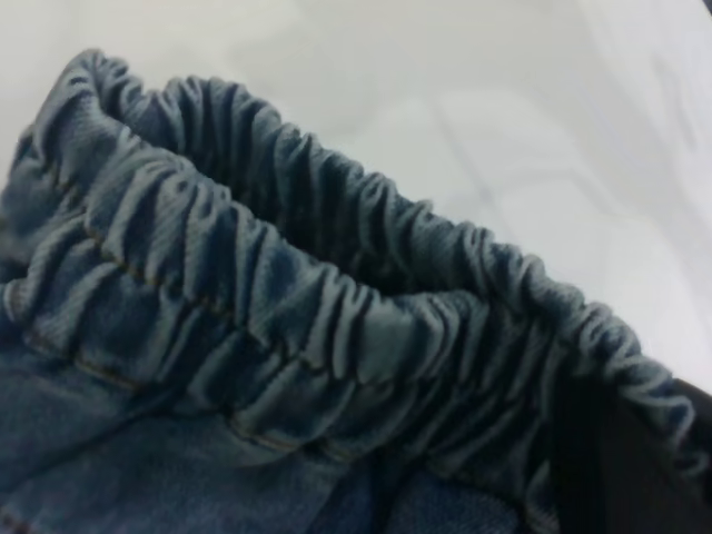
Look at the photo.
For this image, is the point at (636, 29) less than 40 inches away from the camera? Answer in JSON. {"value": true}
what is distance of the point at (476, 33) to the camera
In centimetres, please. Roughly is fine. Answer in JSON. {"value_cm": 32}
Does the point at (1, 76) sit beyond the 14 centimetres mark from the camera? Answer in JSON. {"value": true}
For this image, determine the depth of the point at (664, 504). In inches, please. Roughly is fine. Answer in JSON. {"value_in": 3}
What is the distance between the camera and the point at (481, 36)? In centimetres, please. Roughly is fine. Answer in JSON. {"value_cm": 32}
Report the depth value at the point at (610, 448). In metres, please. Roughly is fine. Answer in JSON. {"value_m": 0.10}
